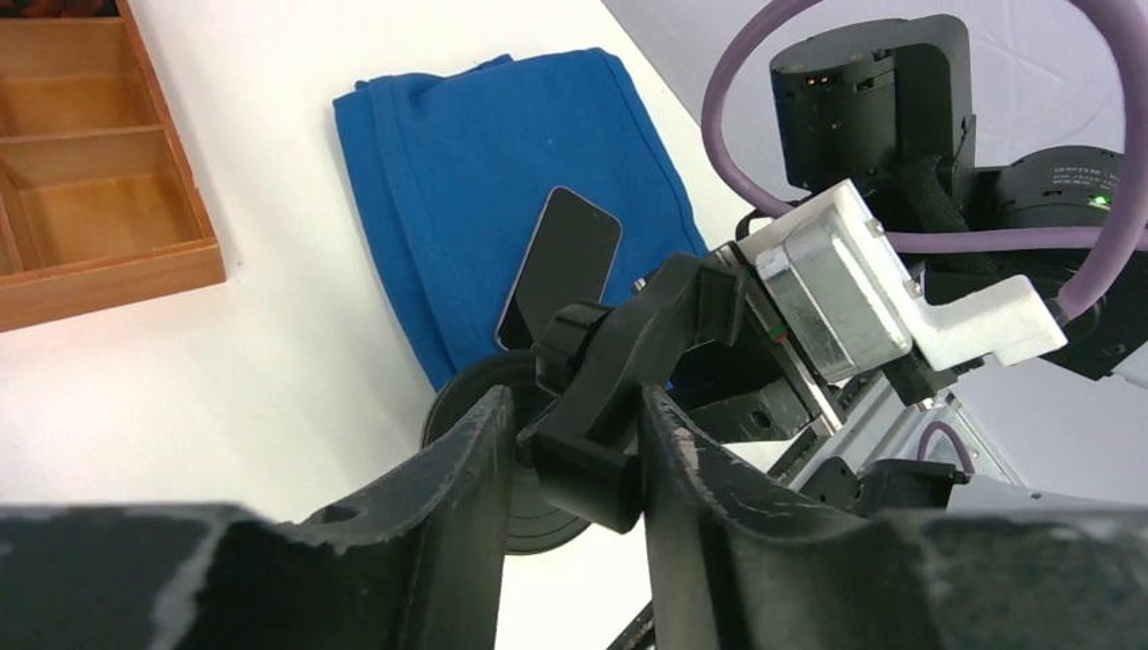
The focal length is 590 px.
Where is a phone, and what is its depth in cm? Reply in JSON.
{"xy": [567, 263], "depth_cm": 46.7}
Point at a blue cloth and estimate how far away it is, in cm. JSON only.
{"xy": [465, 142], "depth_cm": 45.0}
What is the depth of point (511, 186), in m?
0.462
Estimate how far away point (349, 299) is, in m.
0.412
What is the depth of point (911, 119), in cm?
21.6
